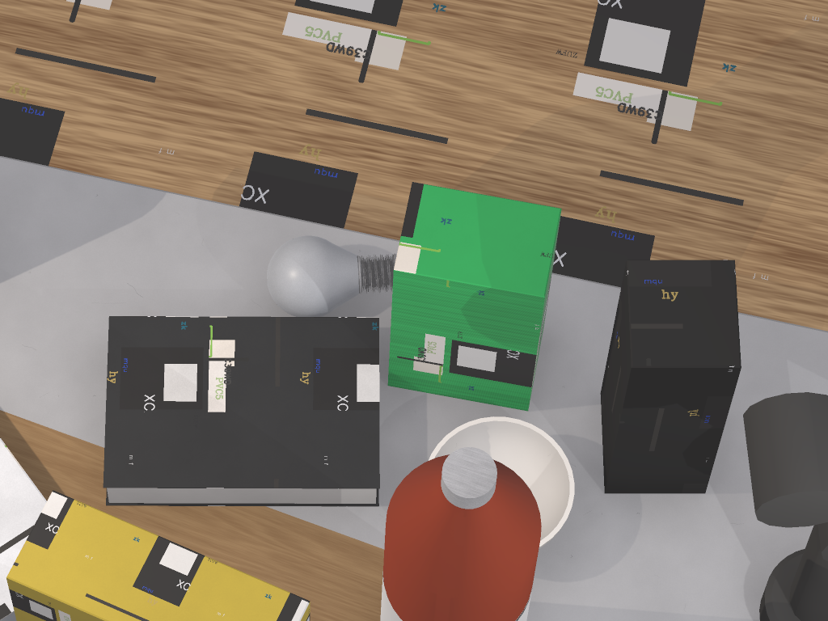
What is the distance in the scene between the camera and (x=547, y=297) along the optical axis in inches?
81.84

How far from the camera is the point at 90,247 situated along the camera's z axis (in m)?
2.192

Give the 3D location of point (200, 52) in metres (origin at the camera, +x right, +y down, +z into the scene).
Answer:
(-0.195, -0.235, 3.014)

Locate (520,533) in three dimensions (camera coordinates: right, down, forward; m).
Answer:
(0.059, 0.124, 1.843)

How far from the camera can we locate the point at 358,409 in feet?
6.934

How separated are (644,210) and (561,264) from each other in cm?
9.3

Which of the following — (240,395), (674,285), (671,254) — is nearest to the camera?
(674,285)

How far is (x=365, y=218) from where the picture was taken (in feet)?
9.668

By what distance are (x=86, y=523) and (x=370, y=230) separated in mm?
1076

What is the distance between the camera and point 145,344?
6.984 ft

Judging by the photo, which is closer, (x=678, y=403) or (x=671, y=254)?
(x=678, y=403)

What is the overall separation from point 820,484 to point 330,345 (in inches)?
16.79

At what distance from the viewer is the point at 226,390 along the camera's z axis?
211.6cm

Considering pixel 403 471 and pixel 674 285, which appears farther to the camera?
pixel 403 471

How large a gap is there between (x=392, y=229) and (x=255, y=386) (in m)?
0.838

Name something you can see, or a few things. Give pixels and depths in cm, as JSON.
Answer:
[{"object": "bottle", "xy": [460, 542], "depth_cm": 182.3}, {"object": "bulb", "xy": [323, 276], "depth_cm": 213.2}]

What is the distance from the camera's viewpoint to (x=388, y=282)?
2.152 meters

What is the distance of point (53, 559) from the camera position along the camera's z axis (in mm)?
1885
